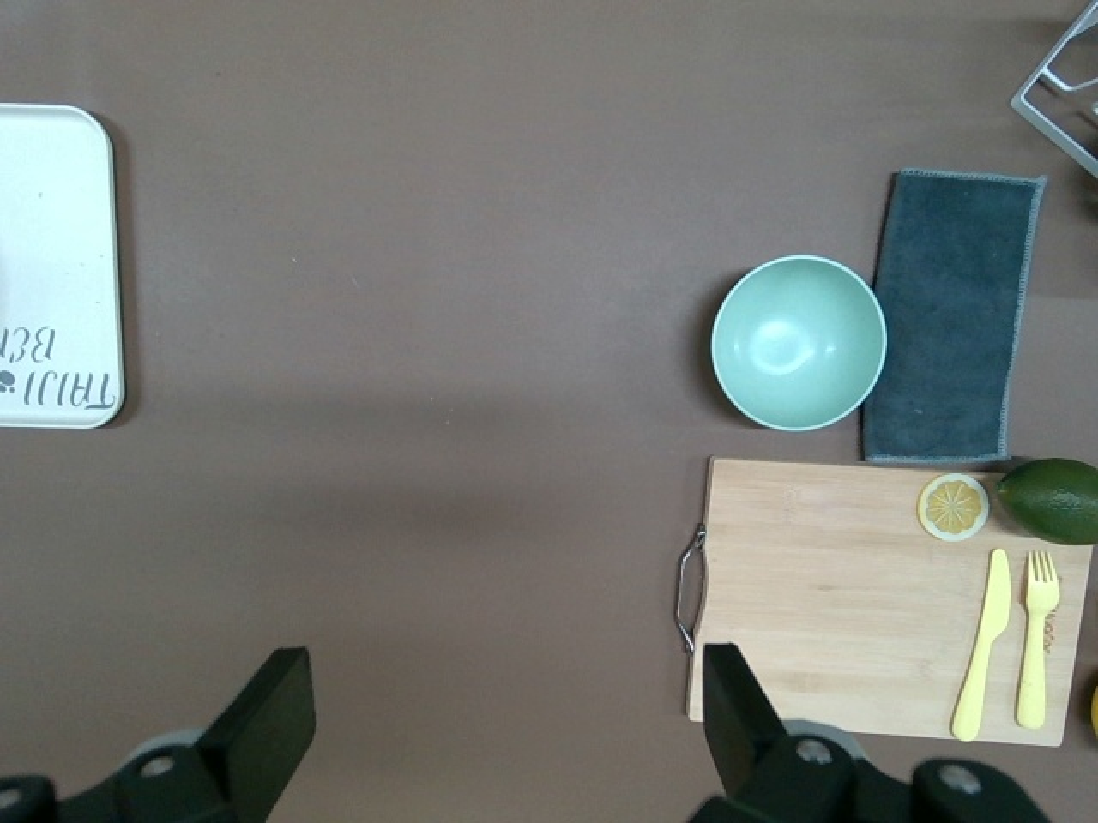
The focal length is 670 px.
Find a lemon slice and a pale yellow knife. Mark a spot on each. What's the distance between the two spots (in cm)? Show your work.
Lemon slice: at (954, 506), depth ≈ 55.2 cm
Pale yellow knife: at (997, 595), depth ≈ 56.3 cm
Difference across the image ≈ 8.9 cm
Depth difference = 56.3 - 55.2 = 1.1 cm
Distance = sqrt(difference across the image^2 + depth difference^2) = sqrt(8.9^2 + 1.1^2) = 9.0 cm
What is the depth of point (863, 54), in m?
0.53
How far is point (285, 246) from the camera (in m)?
0.55
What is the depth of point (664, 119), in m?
0.54
